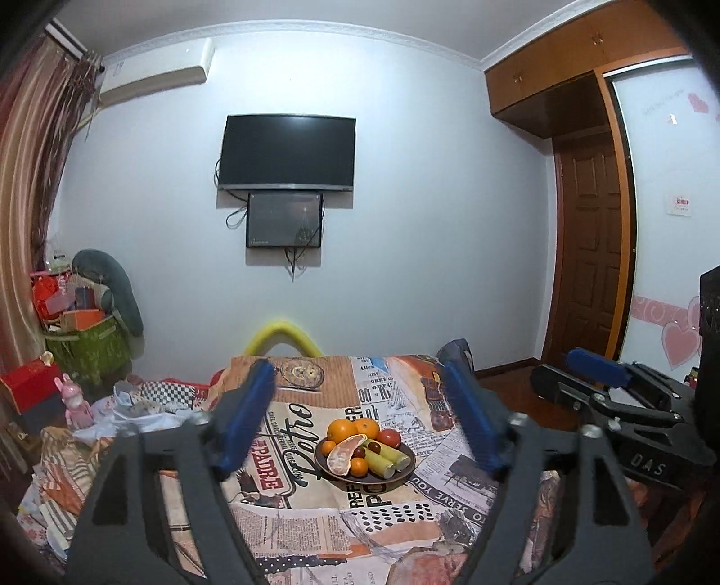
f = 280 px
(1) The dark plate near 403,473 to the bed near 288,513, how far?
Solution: around 0.21 meters
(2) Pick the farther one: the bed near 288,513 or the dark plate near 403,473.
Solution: the dark plate
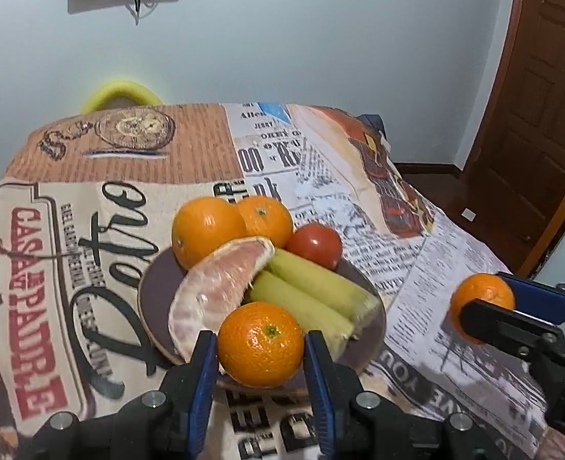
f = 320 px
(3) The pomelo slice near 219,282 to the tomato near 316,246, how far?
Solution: around 0.10 meters
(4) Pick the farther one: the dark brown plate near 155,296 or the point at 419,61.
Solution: the point at 419,61
